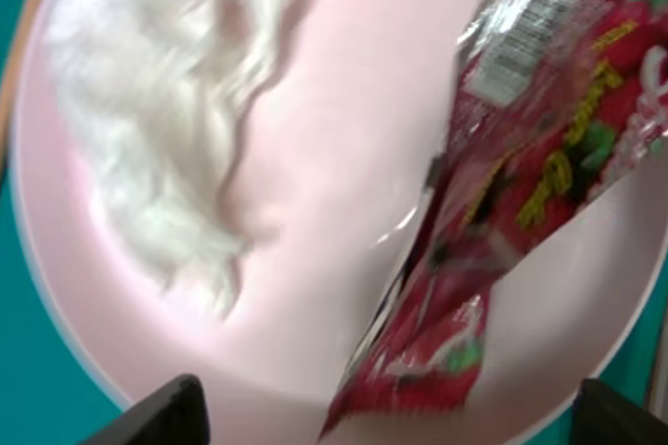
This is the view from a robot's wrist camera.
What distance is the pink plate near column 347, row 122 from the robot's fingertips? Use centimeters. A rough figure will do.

9

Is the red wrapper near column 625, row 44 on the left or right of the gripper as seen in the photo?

right

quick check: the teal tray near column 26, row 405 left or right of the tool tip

left

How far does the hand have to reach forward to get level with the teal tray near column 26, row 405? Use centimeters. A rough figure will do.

8

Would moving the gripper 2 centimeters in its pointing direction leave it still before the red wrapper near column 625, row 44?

yes

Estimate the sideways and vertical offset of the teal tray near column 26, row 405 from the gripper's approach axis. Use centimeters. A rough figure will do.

left by 13 and down by 8

